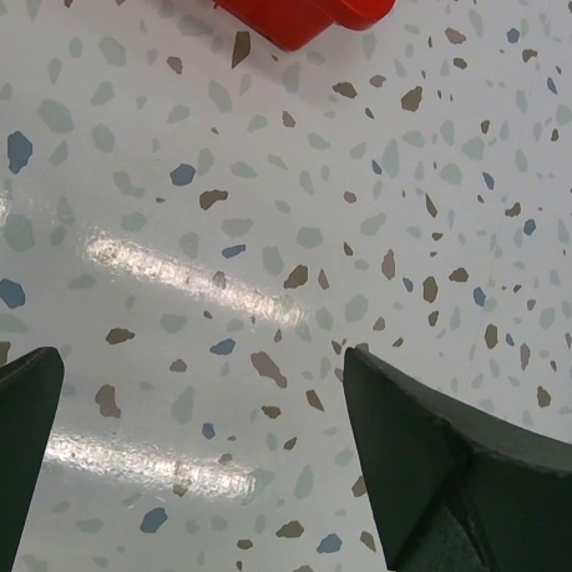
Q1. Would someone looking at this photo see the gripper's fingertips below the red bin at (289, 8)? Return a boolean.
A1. True

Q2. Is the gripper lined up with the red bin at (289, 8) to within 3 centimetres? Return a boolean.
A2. False

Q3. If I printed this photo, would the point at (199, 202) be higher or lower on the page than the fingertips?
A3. Higher

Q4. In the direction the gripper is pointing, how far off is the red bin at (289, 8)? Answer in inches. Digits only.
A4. 8.2

